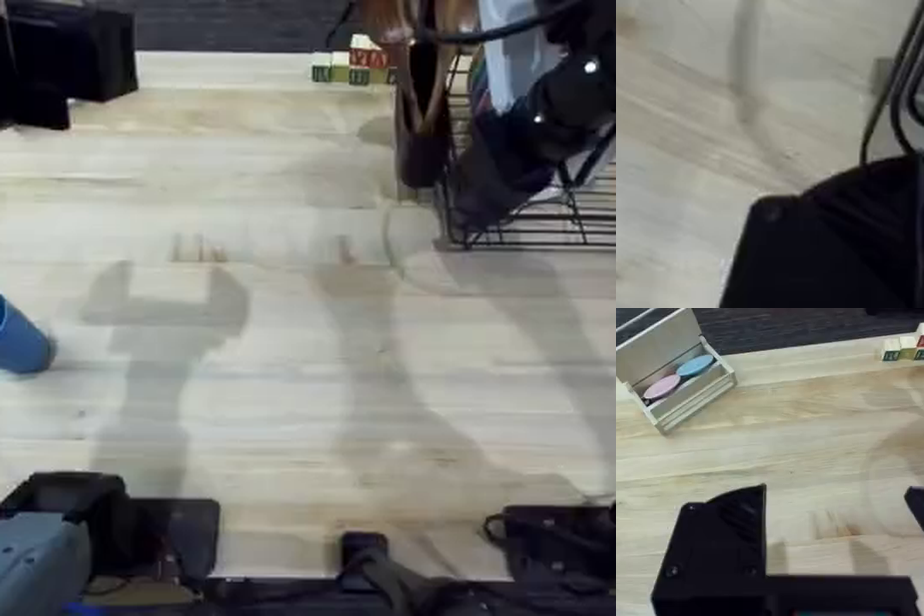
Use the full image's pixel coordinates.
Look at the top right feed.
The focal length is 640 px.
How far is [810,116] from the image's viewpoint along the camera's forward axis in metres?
0.312

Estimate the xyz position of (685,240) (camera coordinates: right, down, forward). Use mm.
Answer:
(-41, 43, 346)

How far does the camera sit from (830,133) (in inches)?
12.34

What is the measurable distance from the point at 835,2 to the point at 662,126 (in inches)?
4.05

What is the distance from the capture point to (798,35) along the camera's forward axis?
0.983 ft

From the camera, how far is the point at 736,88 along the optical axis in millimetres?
313

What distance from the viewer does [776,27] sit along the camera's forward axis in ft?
0.985

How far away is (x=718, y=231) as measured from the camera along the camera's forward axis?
34.1cm

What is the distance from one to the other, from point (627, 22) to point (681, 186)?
0.272 feet

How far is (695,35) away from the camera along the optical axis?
0.308 metres

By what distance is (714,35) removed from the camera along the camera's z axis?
307 mm

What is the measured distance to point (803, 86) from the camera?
30.8cm

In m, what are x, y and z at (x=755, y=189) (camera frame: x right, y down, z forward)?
(-0.006, 0.018, 0.330)

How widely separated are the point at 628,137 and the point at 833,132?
98 millimetres

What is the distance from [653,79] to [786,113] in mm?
63

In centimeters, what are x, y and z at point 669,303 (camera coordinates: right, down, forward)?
(-5.0, 7.8, 36.0)
